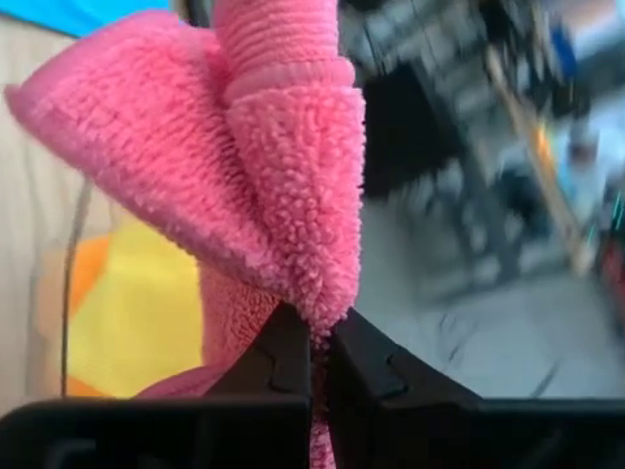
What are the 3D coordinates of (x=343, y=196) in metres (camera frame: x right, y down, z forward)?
(0.006, -0.008, 0.094)

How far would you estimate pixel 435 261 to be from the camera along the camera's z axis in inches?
101.87

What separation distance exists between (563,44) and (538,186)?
2.189 feet

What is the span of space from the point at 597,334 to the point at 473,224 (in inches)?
34.38

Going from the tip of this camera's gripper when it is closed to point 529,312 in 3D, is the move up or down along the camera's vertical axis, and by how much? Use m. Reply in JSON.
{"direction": "down", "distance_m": 0.424}

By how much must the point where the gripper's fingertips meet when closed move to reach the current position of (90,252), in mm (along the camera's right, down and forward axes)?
(-150, -7, 159)

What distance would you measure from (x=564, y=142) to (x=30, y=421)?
2472 mm

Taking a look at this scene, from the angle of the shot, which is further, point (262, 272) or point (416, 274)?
point (416, 274)

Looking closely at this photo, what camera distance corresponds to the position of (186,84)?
0.10 metres

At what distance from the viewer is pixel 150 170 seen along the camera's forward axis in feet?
0.30

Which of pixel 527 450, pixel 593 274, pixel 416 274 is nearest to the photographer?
pixel 527 450

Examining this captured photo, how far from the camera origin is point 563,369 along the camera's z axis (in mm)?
2480

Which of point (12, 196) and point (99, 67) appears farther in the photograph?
point (12, 196)

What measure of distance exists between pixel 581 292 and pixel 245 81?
106.37 inches

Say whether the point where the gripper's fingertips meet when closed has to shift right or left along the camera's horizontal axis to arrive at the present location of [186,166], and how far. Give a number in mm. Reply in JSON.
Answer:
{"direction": "left", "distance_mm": 32}

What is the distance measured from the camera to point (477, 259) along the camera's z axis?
2.50 metres

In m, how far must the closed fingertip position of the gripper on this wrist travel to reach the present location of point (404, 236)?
2.54

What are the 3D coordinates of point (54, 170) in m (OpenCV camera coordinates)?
(-0.192, -0.048, 0.298)

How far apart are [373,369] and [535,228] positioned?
254.0cm

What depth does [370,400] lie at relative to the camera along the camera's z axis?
0.06m

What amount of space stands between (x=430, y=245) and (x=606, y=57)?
1.20 metres

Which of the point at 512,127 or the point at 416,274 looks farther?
the point at 416,274

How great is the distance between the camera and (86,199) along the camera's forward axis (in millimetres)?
310

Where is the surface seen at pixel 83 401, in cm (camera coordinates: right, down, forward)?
(-1.9, 1.4, 3.3)

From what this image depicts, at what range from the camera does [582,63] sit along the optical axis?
196.8 cm

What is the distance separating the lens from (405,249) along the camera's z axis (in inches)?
102.01

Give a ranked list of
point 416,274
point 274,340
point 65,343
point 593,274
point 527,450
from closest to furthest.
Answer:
point 527,450 < point 274,340 < point 65,343 < point 593,274 < point 416,274
